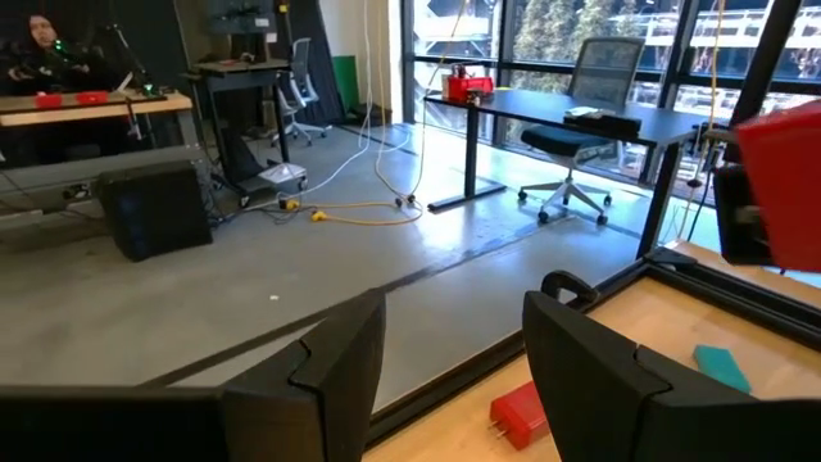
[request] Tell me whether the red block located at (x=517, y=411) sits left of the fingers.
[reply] no
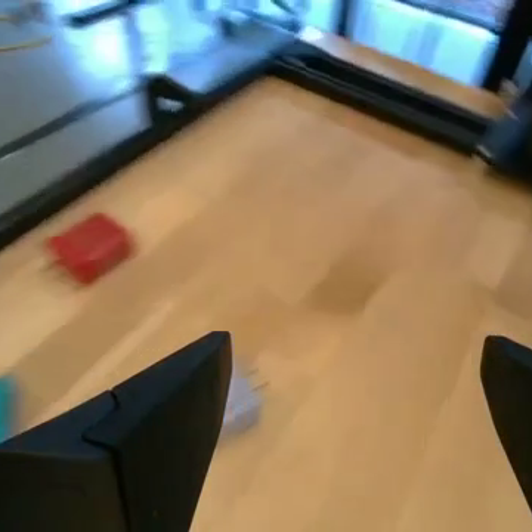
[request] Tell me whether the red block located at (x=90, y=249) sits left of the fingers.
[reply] yes
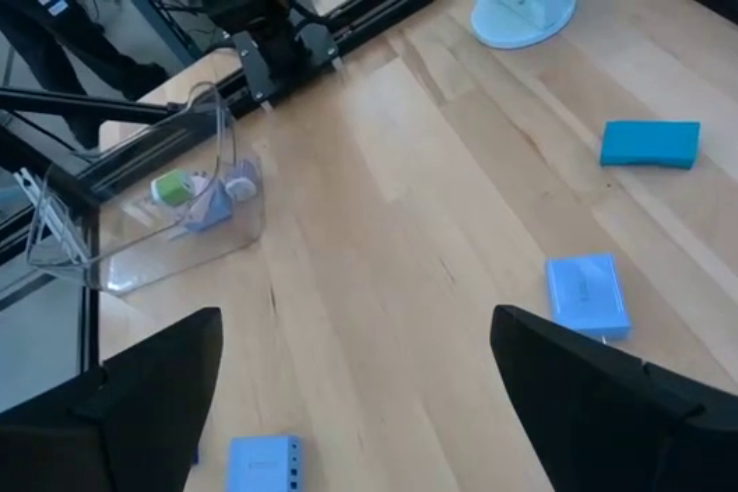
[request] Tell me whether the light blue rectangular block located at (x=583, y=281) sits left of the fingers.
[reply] no
